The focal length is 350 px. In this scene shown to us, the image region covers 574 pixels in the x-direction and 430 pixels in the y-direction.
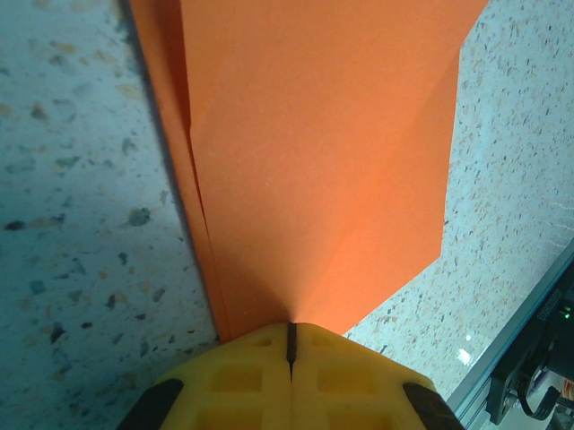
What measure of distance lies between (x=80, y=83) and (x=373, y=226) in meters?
0.080

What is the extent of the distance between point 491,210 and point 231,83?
0.154 m

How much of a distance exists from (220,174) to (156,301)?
0.027m

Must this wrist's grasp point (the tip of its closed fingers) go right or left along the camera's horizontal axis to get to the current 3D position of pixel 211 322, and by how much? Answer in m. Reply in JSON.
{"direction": "left", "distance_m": 0.018}

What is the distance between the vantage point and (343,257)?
3.86 inches

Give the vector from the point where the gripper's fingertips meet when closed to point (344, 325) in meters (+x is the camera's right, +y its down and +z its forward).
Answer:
(0.017, 0.001, 0.017)

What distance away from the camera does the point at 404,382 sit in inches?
2.44

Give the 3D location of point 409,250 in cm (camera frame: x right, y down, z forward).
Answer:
(4.3, 1.3, 12.3)

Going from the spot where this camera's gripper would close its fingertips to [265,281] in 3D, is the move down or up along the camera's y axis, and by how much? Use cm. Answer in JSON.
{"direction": "up", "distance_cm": 1.9}

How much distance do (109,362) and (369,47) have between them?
8.4 centimetres

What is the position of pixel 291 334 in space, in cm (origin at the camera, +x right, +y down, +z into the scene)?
(0.1, 2.8, 8.0)

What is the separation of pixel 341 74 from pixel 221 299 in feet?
0.180

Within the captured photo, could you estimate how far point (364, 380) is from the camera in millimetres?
69

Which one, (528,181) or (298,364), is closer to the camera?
(298,364)

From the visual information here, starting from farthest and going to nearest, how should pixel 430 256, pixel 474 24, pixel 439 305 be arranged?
pixel 439 305
pixel 430 256
pixel 474 24

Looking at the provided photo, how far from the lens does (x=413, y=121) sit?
10.0 centimetres

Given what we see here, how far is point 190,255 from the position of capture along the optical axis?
69 millimetres

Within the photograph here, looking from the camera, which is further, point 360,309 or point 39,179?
point 360,309

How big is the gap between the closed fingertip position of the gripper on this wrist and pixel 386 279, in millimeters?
42

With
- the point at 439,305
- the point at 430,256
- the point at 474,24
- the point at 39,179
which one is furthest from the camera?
the point at 439,305

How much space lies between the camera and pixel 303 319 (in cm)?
9.5

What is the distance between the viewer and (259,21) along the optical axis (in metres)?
0.060

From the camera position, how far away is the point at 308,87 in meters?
0.070

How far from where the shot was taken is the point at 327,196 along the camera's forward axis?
0.276 feet

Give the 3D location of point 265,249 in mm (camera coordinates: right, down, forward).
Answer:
(-5, 8, 78)

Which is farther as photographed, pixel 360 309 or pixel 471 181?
pixel 471 181
